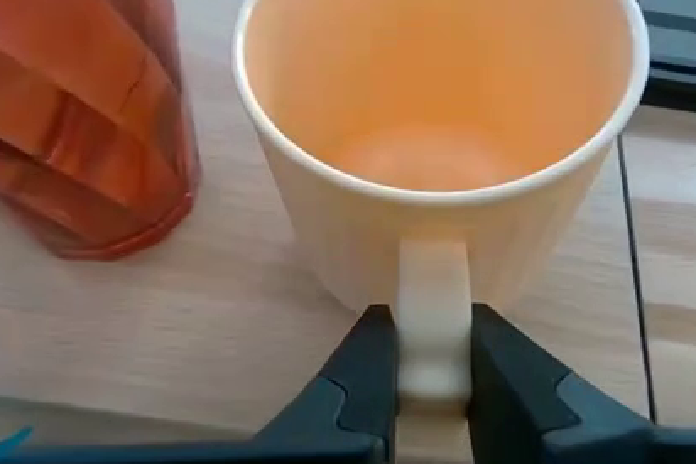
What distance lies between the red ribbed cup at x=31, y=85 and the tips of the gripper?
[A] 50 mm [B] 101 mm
B

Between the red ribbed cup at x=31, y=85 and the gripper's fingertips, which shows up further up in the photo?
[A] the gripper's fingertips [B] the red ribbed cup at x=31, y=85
B

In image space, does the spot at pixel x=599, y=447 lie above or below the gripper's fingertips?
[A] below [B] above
A

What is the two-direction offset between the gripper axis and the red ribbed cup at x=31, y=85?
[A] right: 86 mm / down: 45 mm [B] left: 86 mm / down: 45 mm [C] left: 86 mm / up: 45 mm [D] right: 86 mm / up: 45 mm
C

